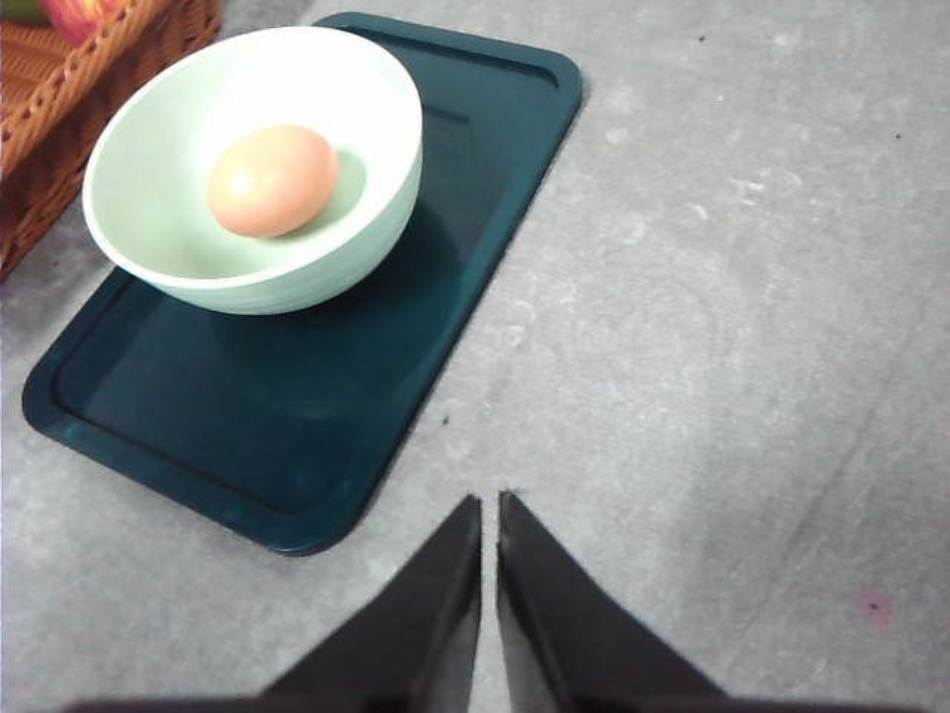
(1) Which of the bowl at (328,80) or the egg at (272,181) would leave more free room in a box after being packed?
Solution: the egg
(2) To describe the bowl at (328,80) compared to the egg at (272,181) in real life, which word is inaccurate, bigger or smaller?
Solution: smaller
